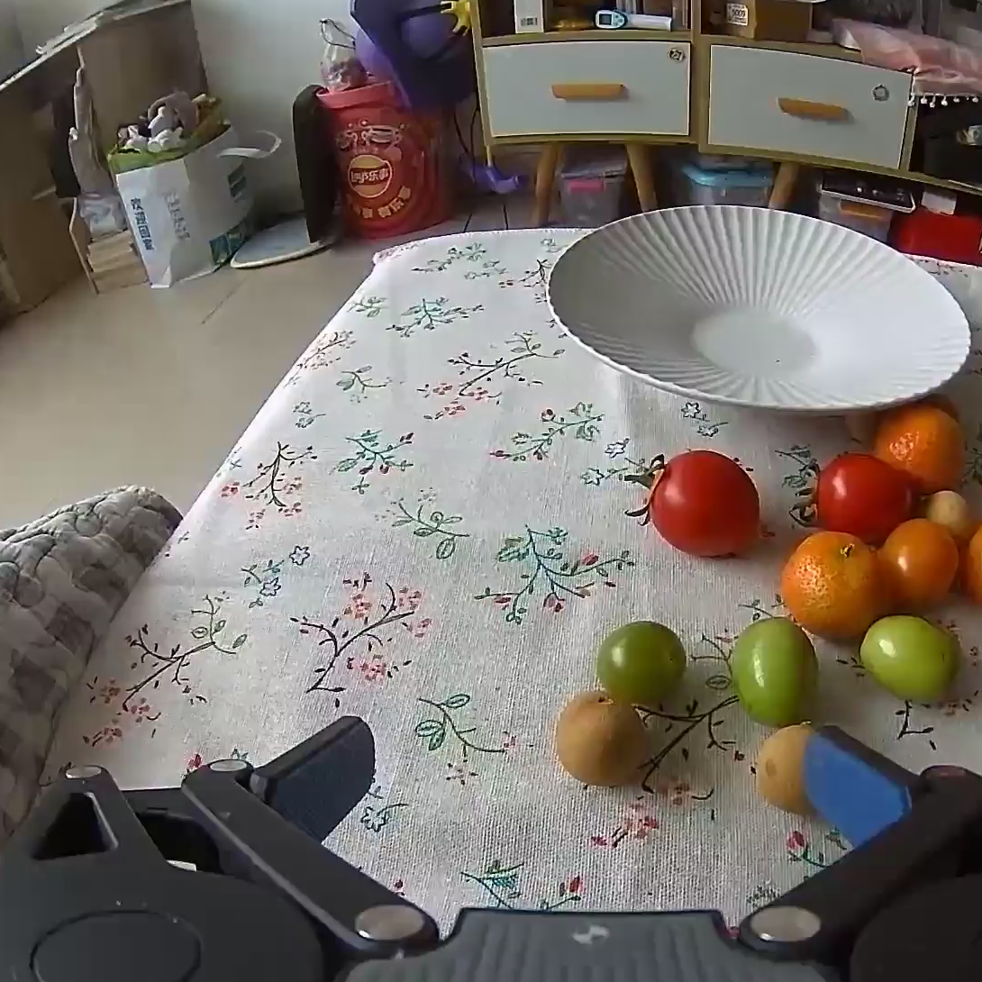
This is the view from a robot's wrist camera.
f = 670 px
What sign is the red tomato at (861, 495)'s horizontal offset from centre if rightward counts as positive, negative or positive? Positive
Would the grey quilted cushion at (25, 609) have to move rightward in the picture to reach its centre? Yes
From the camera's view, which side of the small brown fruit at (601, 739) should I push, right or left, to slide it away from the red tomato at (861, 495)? Right
